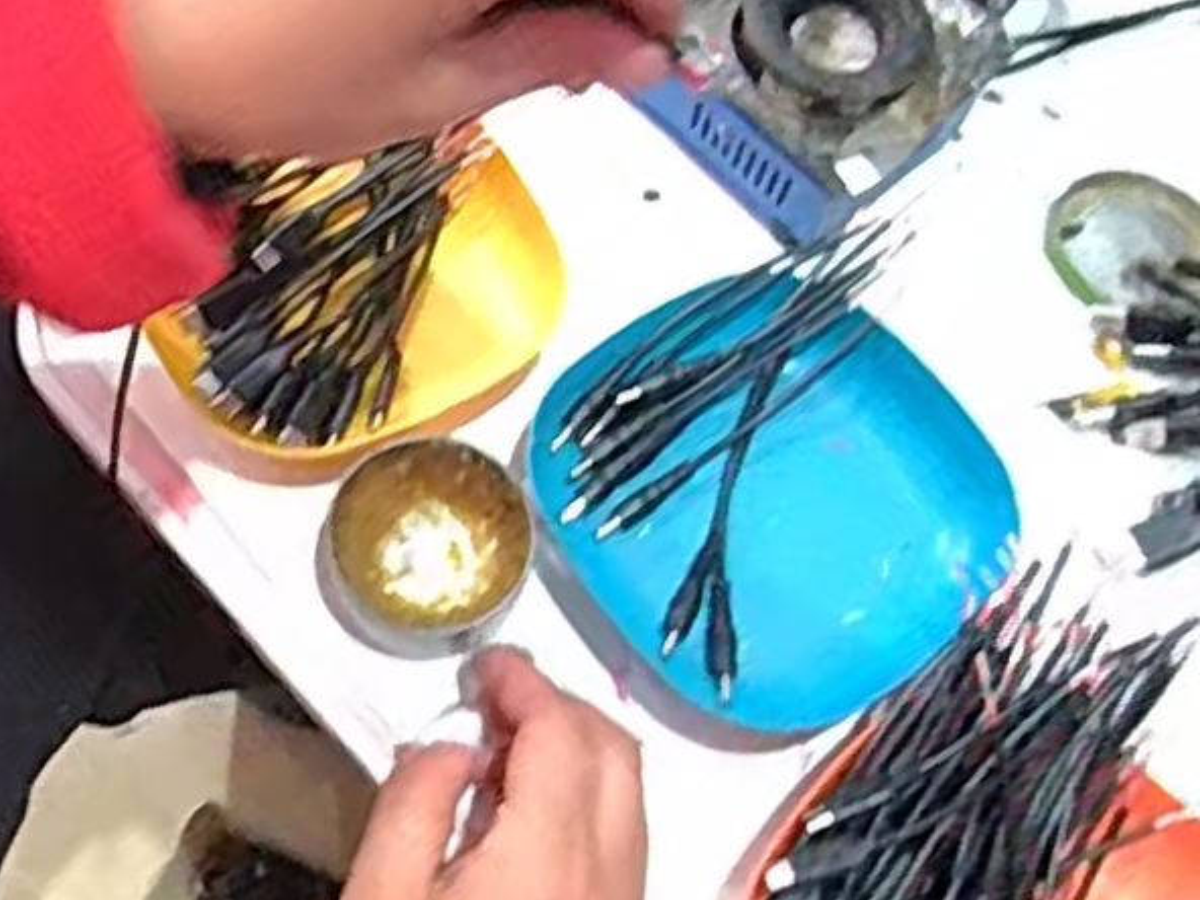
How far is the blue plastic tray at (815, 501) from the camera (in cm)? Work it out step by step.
Opposite edges: (628, 323), (910, 676)
True size ≈ 14.7 cm
Size in the image = √((910 − 628)² + (676 − 323)²) = 452 px
Focal length ≈ 1350 px
Depth = focal length × true size / size in the image = 1350 × 14.7 / 452 = 43.9 cm
